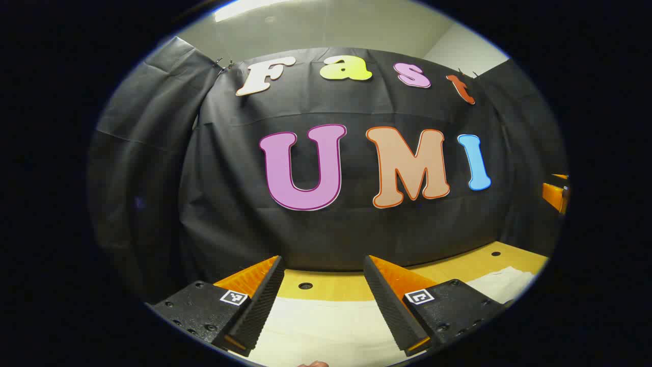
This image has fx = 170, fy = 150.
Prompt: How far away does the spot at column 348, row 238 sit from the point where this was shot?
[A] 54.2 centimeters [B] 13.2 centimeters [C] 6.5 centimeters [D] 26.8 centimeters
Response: [A] 54.2 centimeters

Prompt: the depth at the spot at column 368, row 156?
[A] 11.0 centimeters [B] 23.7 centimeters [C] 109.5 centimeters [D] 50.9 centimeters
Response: [D] 50.9 centimeters

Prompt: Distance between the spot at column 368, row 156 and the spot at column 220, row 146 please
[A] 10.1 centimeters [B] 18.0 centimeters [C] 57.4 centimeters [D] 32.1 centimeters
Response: [C] 57.4 centimeters

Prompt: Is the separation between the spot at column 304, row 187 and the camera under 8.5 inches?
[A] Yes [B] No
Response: [B] No

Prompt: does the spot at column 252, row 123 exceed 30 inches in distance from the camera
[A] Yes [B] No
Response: [B] No

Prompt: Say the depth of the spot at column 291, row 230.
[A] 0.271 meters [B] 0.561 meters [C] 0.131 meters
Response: [B] 0.561 meters

